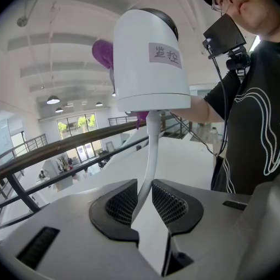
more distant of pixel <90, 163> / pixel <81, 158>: pixel <81, 158>
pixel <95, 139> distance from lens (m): 0.63
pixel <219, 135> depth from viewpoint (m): 2.95
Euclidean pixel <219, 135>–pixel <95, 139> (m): 4.70
